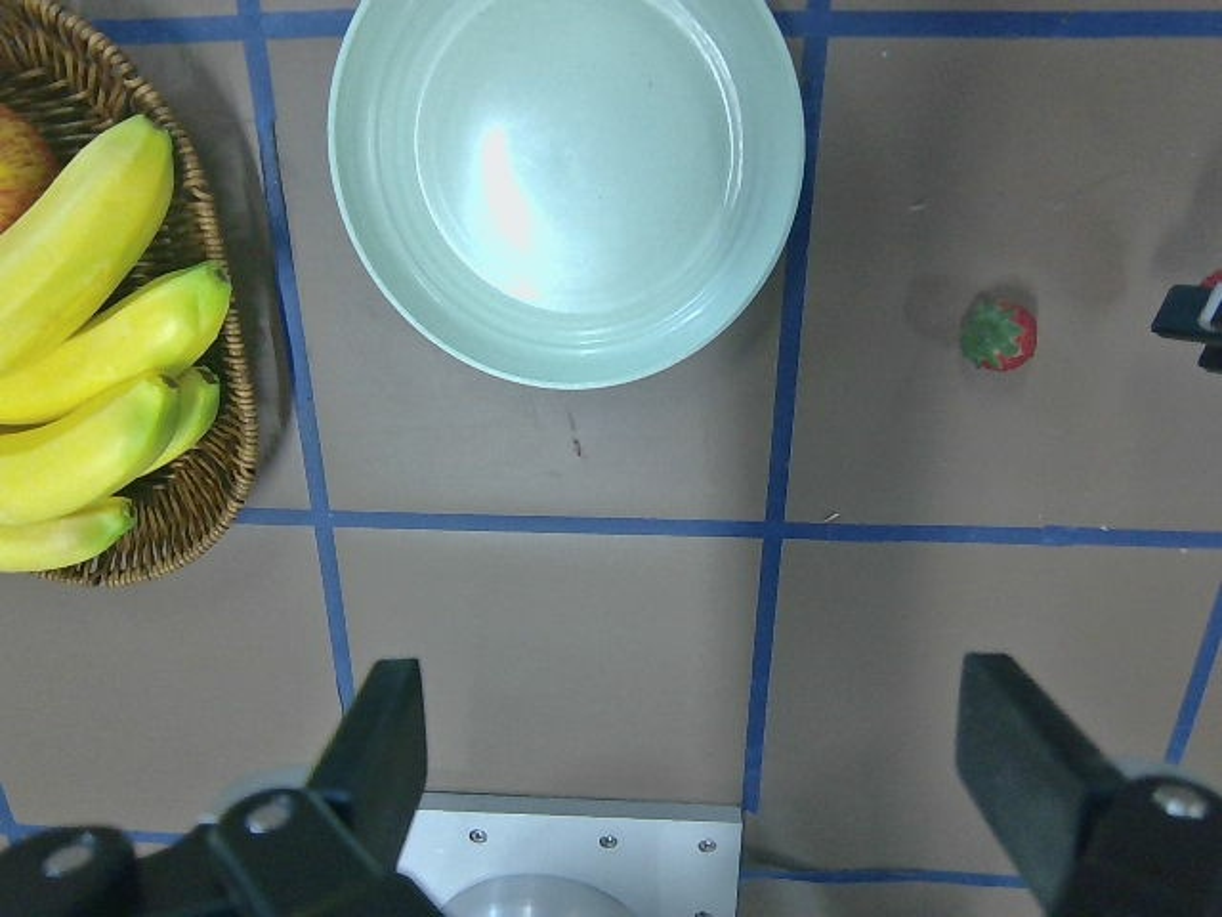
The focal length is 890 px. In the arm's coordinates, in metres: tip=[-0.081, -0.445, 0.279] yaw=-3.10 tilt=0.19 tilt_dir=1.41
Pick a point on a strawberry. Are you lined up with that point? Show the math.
Strawberry: pixel (999, 325)
Spot straight below the gripper: (684, 319)
Gap right in the picture ≈ 0.136 m
Gap up in the picture ≈ -0.004 m
Picture right, in the arm's axes = (cos(yaw), sin(yaw)) = (cos(-3.10), sin(-3.10)) = (-0.999, -0.042)
Picture up, in the arm's axes = (-sin(yaw), cos(yaw)) = (0.042, -0.999)
Move = gap right × picture right + gap up × picture up = 0.136 × (-0.999, -0.042) + (-0.004) × (0.042, -0.999) = (-0.136, -0.002) m
New position = tip + move = (-0.081, -0.445) + (-0.136, -0.002) = (-0.217, -0.447) m
Length of the move = √((-0.136)² + (-0.002)²) = 0.136 m
Lined up (within 0.02 m)? 0.136 ≥ 0.02, so no
